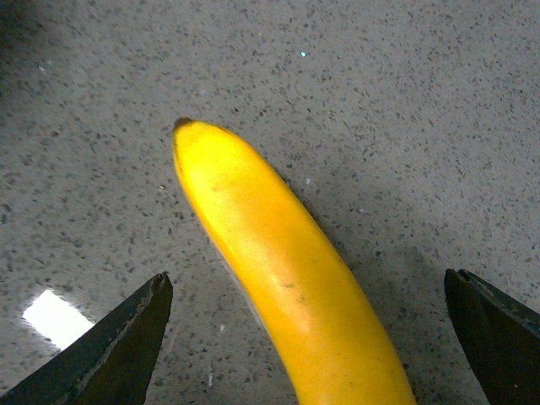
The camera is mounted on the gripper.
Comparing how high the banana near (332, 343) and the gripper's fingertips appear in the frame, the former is lower.
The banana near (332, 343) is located 21 millimeters from the end effector's fingertips.
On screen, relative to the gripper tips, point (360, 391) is lower.
